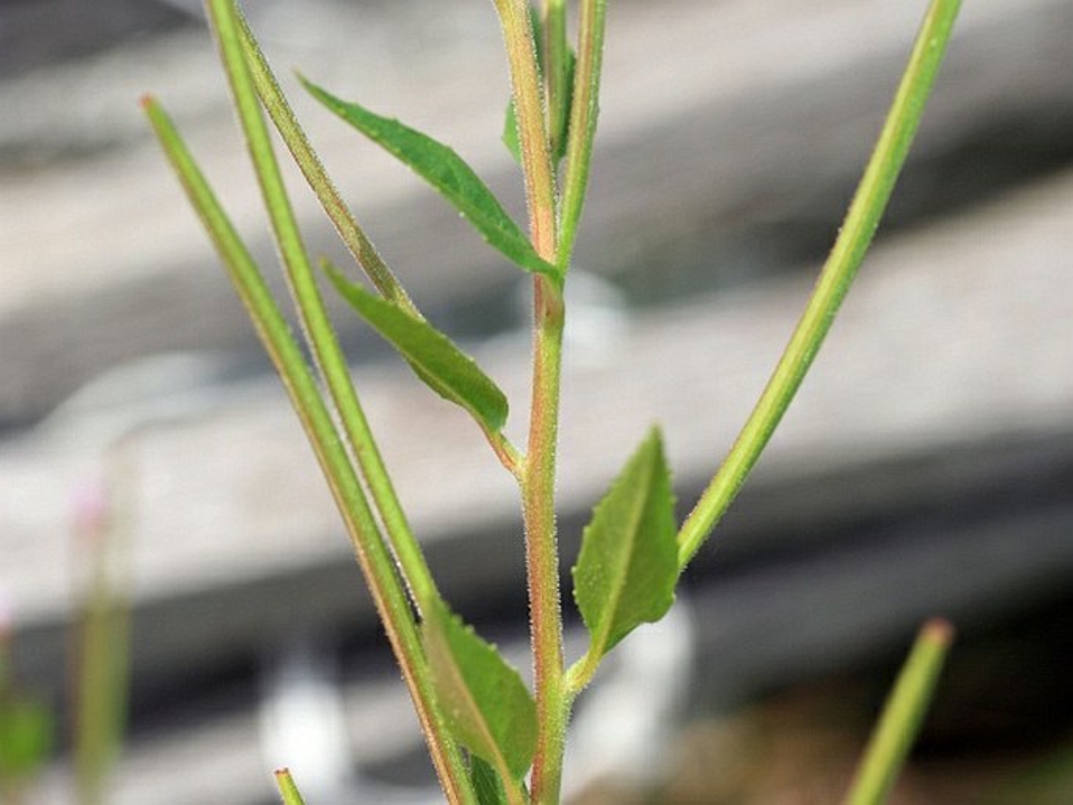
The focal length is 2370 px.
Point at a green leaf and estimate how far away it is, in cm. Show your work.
Location: (444, 179)
Edge pixels: (303, 79), (556, 273)
Apparent span = sqrt((556 - 303)^2 + (273 - 79)^2) = 319 px
Actual span ≈ 2.1 cm
Depth = focal length * actual span / apparent span = 2370 * 2.1 / 319 = 15.6 cm
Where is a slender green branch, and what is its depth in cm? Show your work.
Location: (317, 173)
Edge pixels: (238, 19), (414, 314)
Apparent span = sqrt((414 - 238)^2 + (314 - 19)^2) = 344 px
Actual span ≈ 2.4 cm
Depth = focal length * actual span / apparent span = 2370 * 2.4 / 344 = 16.5 cm
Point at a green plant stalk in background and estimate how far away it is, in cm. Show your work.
Location: (901, 716)
Edge pixels: (862, 804), (943, 620)
Apparent span = sqrt((943 - 862)^2 + (804 - 620)^2) = 201 px
Actual span ≈ 1.6 cm
Depth = focal length * actual span / apparent span = 2370 * 1.6 / 201 = 18.9 cm
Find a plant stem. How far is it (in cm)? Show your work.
Location: (545, 541)
Edge pixels: (545, 277), (545, 799)
Apparent span = 799 - 277 = 522 px
Actual span ≈ 3.6 cm
Depth = focal length * actual span / apparent span = 2370 * 3.6 / 522 = 16.3 cm
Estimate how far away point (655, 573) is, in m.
0.155
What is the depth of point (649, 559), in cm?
15.4
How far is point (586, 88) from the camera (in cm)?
16.5
